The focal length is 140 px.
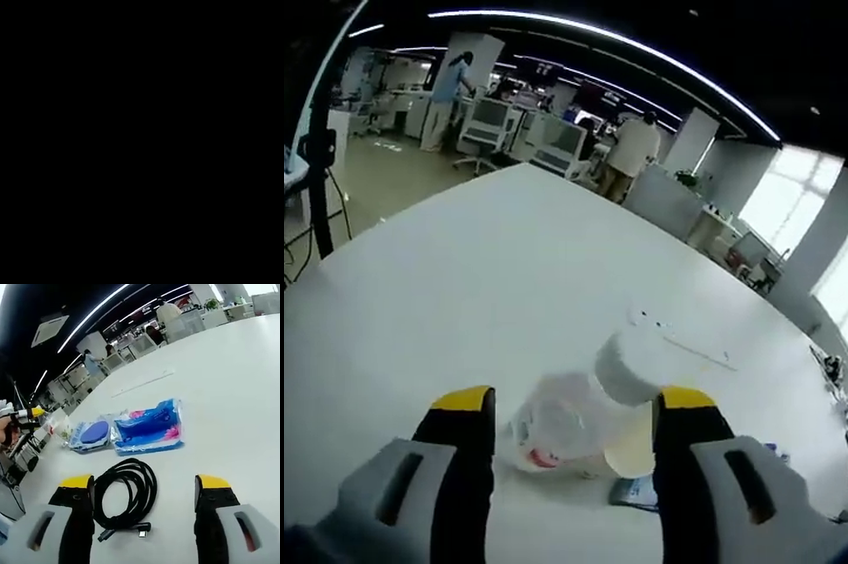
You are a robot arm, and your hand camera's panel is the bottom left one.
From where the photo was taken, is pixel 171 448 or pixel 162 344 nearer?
pixel 171 448

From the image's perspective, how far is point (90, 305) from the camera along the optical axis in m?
2.681

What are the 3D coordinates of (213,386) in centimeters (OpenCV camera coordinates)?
(14.5, -7.4, 24.1)

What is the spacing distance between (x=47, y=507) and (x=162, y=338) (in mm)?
3029

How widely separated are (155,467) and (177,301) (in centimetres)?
634.9

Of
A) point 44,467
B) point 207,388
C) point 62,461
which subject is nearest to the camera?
point 207,388

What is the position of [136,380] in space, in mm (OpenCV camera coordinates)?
(-14, -178, 550)

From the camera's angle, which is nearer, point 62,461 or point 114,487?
point 114,487

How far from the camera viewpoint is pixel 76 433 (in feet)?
1.356

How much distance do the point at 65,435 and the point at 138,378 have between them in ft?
1.191

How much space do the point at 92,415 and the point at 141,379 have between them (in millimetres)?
248

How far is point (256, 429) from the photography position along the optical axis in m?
0.126

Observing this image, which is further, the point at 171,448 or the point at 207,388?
the point at 207,388

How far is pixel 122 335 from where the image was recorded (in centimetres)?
324.5

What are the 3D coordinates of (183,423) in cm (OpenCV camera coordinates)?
(7.0, -0.1, 21.7)

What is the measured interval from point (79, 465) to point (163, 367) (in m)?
0.441

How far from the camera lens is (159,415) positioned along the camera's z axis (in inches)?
8.73

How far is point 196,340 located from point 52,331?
3.788 meters

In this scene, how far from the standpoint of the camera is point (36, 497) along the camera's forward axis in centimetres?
29.5

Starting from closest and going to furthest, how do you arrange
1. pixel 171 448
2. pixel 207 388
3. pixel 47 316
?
pixel 171 448 → pixel 207 388 → pixel 47 316

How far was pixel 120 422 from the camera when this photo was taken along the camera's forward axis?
268 millimetres

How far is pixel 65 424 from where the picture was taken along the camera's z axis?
0.398 metres

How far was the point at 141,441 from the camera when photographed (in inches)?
9.35
